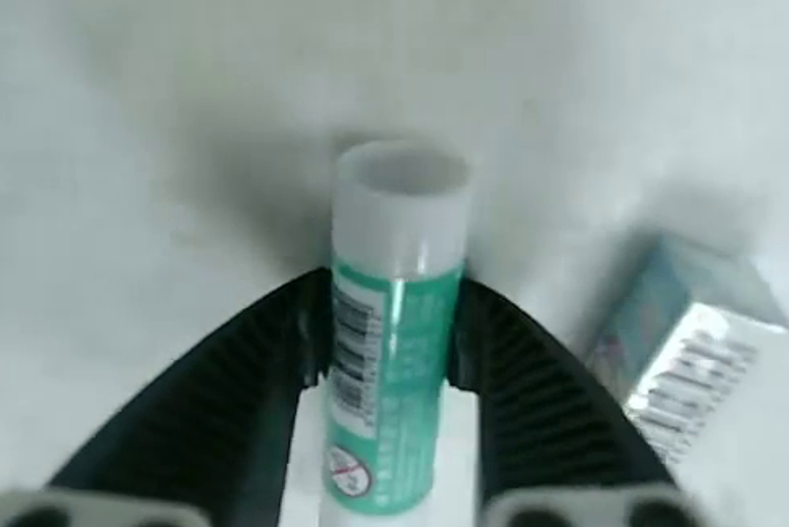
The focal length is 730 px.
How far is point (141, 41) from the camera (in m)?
0.11
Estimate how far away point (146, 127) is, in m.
0.12
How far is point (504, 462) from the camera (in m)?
0.09
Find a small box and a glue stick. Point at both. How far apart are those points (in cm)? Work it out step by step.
Small box: at (689, 341), depth ≈ 10.2 cm
Glue stick: at (391, 258), depth ≈ 10.0 cm
Offset across the image ≈ 4.3 cm
Depth offset = 10.2 - 10.0 = 0.2 cm
Total distance = √(offset across the image² + depth offset²) = √(4.3² + 0.2²) = 4.3 cm
